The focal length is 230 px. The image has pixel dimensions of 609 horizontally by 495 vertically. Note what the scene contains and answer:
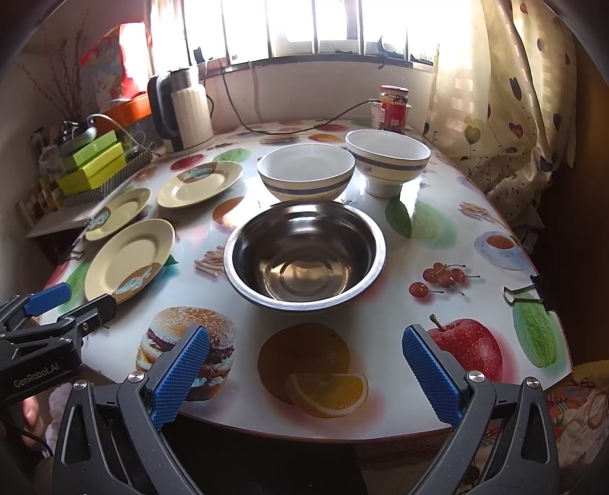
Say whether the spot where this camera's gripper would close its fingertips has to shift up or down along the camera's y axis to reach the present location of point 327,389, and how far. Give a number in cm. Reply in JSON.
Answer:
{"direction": "down", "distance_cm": 5.1}

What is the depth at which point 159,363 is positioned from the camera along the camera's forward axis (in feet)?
0.239

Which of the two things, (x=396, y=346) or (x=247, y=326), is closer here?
(x=396, y=346)

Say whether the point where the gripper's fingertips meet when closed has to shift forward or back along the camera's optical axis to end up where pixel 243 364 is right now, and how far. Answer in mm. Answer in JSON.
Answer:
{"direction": "forward", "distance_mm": 25}

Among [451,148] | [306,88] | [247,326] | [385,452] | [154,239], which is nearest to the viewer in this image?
[385,452]

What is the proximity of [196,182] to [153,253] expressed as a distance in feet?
0.539

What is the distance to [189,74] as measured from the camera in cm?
39.3

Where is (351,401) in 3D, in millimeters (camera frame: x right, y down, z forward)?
(31, 94, 131)

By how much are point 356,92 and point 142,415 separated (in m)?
0.794

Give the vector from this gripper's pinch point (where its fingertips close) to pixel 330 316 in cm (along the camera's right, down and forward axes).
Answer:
(2.0, 0.9, 5.0)

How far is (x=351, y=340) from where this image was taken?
0.534 feet

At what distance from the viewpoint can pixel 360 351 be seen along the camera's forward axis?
0.156 metres

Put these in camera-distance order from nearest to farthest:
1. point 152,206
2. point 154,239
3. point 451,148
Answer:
point 154,239
point 152,206
point 451,148

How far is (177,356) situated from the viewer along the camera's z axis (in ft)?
0.259

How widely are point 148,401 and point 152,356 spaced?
0.425 ft

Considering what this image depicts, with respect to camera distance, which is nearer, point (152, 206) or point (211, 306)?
point (211, 306)

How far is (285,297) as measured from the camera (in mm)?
193

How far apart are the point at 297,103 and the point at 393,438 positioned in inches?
31.24

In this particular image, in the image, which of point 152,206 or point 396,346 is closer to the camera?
point 396,346

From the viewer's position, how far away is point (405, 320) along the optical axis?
6.68 inches

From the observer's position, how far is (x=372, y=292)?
0.192 meters

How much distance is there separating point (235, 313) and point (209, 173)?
0.291m

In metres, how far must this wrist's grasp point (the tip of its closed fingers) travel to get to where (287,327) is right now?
0.050

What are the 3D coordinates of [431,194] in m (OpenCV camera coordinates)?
(0.186, -0.095, 0.299)

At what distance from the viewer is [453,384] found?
0.061 metres

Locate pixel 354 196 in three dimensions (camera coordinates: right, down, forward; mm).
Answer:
(66, -82, 299)
